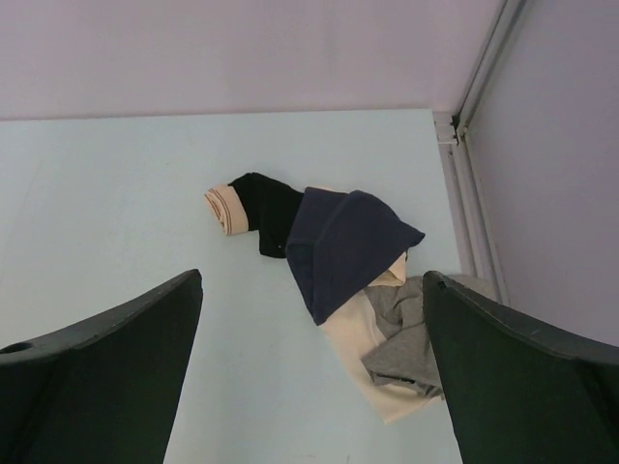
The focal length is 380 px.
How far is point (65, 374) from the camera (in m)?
0.07
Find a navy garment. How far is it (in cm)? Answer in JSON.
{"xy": [348, 251], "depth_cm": 49.8}
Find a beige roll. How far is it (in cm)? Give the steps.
Pixel: (221, 208)
Endpoints: (215, 187), (242, 233)
Apparent size = √((242 - 215)² + (233 - 187)²) = 53 px
True size ≈ 8.0 cm
Depth = focal length × true size / apparent size = 380 × 8.0 / 53 = 57.4 cm
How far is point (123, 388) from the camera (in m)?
0.09
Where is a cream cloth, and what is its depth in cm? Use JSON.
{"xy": [366, 385], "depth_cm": 44.9}
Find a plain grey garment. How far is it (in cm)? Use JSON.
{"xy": [411, 338], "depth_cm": 44.5}
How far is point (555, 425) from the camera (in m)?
0.07
